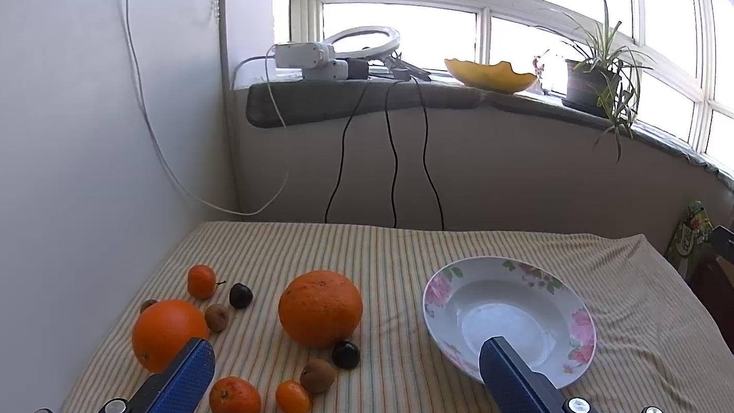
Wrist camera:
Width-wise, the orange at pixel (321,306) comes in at 0.072 meters.
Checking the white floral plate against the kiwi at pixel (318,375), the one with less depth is the kiwi.
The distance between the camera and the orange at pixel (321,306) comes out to 0.252 meters.
